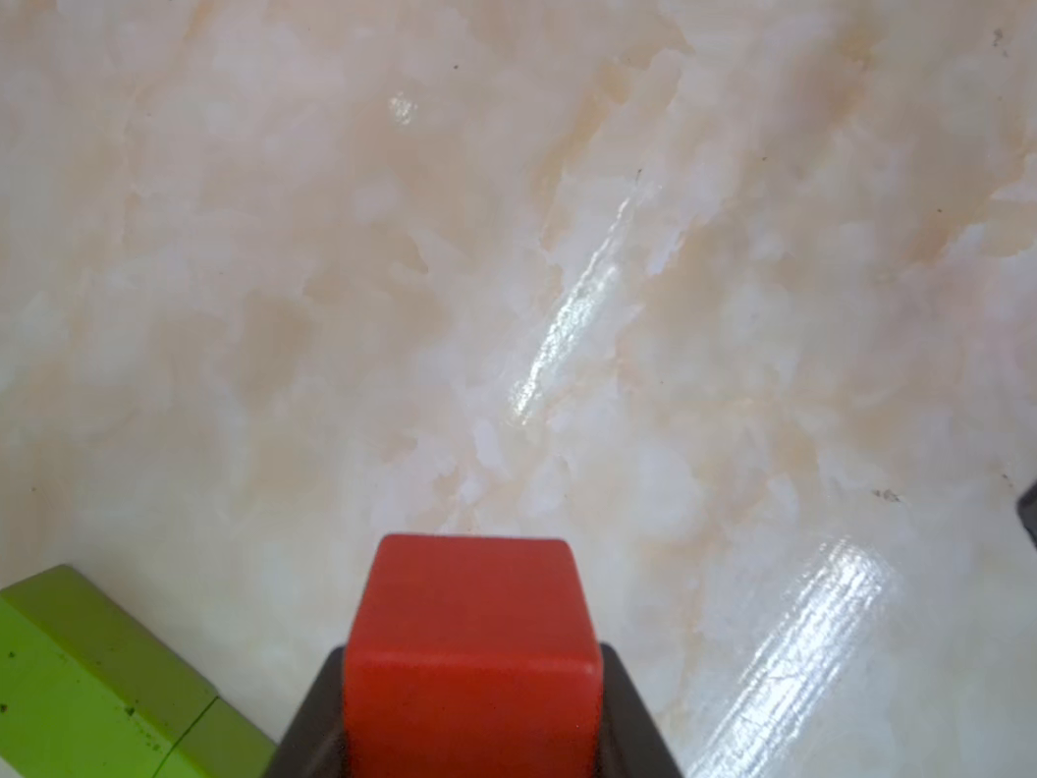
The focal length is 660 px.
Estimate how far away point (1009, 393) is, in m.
0.199
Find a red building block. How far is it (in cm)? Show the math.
Pixel: (471, 655)
Edges: (345, 719), (598, 719)
Span in the image = 598 - 345 = 253 px
True span ≈ 2.9 cm
Depth = focal length * true span / span in the image = 660 * 2.9 / 253 = 7.6 cm
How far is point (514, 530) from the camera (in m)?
0.198
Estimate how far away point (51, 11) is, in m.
0.222
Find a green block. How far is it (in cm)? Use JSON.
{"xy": [59, 680], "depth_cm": 17.0}
